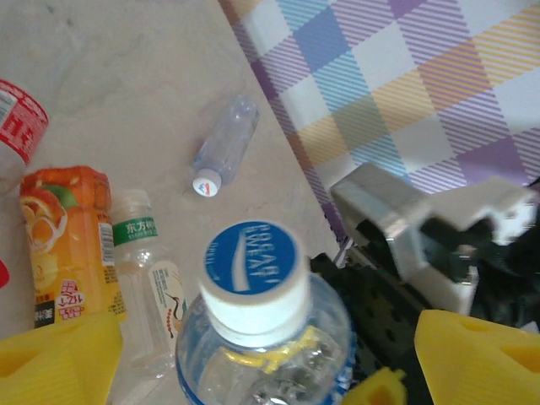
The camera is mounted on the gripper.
Looking at a transparency of this image from its reverse side, is the orange bottle at <67, 245> to the left or right?
[A] left
[B] right
[B]
With a depth crop keeping only points closer than some threshold, which of the blue-and-white cap at <251, 256> or the orange bottle at <67, 245> could be kept while the other is removed?
[A] the orange bottle
[B] the blue-and-white cap
[B]
Is the orange bottle at <67, 245> closer to the image's left edge than to its right edge?
[A] yes
[B] no
[A]
